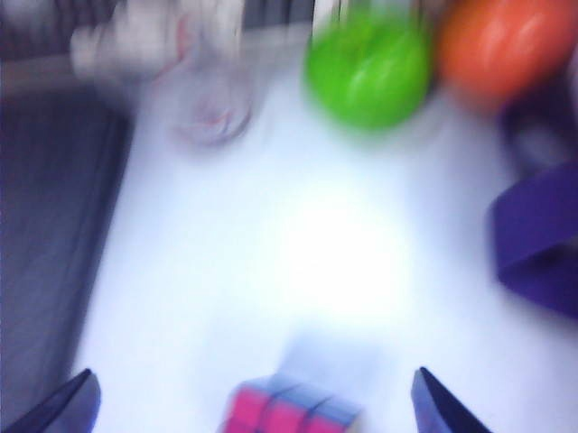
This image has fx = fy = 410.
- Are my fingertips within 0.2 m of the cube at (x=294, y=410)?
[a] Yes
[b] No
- a
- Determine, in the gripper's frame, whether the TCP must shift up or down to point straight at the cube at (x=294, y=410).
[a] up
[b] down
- b
